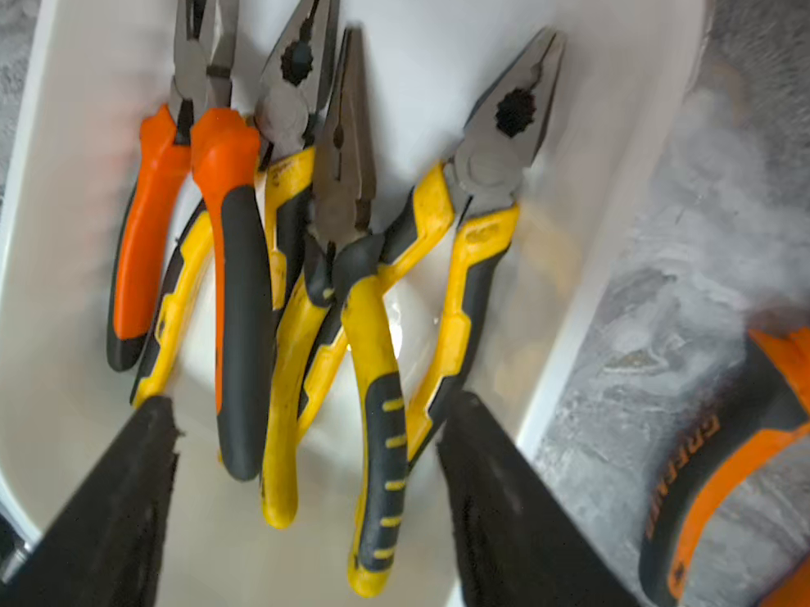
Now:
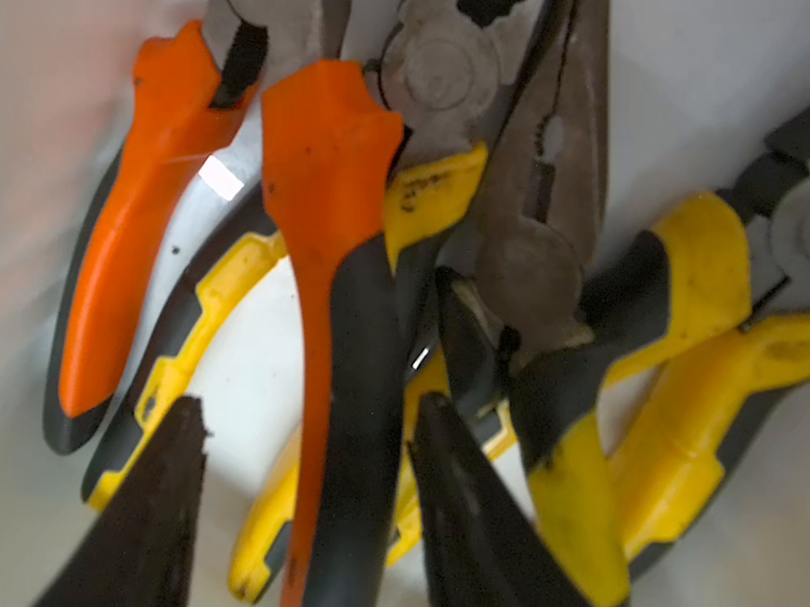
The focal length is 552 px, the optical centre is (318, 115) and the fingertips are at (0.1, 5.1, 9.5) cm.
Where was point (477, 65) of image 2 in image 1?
[297, 105]
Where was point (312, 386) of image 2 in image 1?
[218, 276]
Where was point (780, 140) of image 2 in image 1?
[466, 125]
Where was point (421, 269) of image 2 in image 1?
[291, 218]
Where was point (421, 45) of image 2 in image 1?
[270, 99]
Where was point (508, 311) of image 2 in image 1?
[328, 233]
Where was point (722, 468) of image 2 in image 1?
[470, 319]
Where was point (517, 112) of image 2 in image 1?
[319, 126]
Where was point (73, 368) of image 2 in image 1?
[120, 307]
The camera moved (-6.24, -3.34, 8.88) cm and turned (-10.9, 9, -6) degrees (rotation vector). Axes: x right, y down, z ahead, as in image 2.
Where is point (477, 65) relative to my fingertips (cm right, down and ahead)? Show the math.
Same point in image 1: (297, 105)
Lens distortion: small
Without the rotation = (297, 105) rotated by (10.9, -9, 6) degrees = (214, -10)
Parallax in x = 214 − 477 = -263 px
Pixels from centre = 214 − 318 = -104 px
Depth = (focal length × move right − pixels from centre × move ahead) ÷ parallax = (552 × (-6.24) − (-104) × 8.88) ÷ (-263) = (-3444.48 − (-923.52)) ÷ (-263) = -2520.96 ÷ (-263) = 9.6 cm
Right of the camera = (x − centre x) × depth ÷ focal length = (477 − 318) × 9.6 ÷ 552 = 2.8 cm
Down from the camera = (y − centre y) × depth ÷ focal length = (65 − 115) × 9.6 ÷ 552 = -0.9 cm
From the fingertips = (right, down, depth) − fingertips = (2.8, -0.9, 9.6) − (0.1, 5.1, 9.5) = (2.7, -6.0, 0.1) cm
Between the fingers? no
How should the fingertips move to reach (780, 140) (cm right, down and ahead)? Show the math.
Same point in image 1: (466, 125)
Lens distortion: small
Without the rotation = (466, 125) rotated by (10.9, -9, 6) degrees = (381, 31)
Parallax in x = 381 − 780 = -399 px
Pixels from centre = 381 − 318 = 63 px
Depth = (focal length × move right − pixels from centre × move ahead) ÷ parallax = (552 × (-6.24) − 63 × 8.88) ÷ (-399) = (-3444.48 − 559.44) ÷ (-399) = -4003.92 ÷ (-399) = 10.0 cm
Right of the camera = (x − centre x) × depth ÷ focal length = (780 − 318) × 10.0 ÷ 552 = 8.4 cm
Down from the camera = (y − centre y) × depth ÷ focal length = (140 − 115) × 10.0 ÷ 552 = 0.5 cm
From the fingertips = (right, down, depth) − fingertips = (8.4, 0.5, 10.0) − (0.1, 5.1, 9.5) = (8.3, -4.6, 0.5) cm
Between the fingers? no
